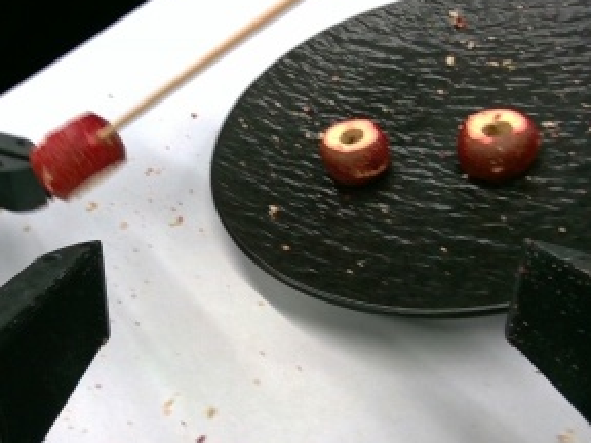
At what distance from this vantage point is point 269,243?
184 mm

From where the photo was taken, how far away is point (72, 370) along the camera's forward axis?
0.074 metres

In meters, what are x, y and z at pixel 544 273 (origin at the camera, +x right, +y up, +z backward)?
(0.044, -0.009, -0.081)

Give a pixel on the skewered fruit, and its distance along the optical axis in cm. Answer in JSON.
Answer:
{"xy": [79, 152], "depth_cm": 14.0}

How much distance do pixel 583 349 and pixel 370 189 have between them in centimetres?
13.1

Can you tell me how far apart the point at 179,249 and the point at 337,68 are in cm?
13.7

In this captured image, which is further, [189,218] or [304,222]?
[189,218]

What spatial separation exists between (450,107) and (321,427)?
0.156 metres

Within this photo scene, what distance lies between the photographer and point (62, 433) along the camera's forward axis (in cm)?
17.7

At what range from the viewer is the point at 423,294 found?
0.149 m

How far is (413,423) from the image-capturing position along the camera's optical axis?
0.145 meters

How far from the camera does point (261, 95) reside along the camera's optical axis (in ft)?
0.841

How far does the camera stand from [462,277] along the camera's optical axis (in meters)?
0.151

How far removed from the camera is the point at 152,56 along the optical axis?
0.388m

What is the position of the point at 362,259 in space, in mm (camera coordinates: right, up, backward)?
(25, -14, -170)

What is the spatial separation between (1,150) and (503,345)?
0.633 ft

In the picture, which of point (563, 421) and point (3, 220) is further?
point (3, 220)

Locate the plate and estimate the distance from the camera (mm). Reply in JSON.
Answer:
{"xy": [448, 251], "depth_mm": 164}

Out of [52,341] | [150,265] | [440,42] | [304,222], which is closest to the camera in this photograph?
[52,341]
